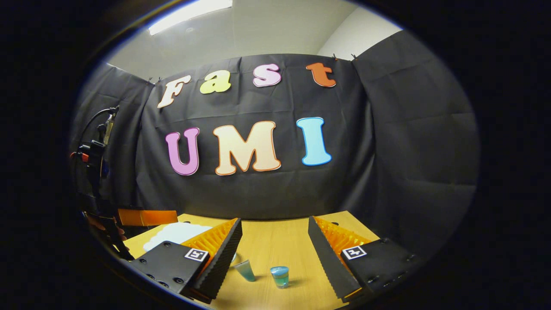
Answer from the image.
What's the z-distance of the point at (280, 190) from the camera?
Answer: About 28.8 inches.
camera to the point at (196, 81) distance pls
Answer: About 29.0 inches.
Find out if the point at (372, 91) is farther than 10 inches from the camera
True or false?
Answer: True.
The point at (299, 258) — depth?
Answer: About 15.1 inches.
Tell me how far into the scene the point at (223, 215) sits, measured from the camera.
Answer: About 29.3 inches.
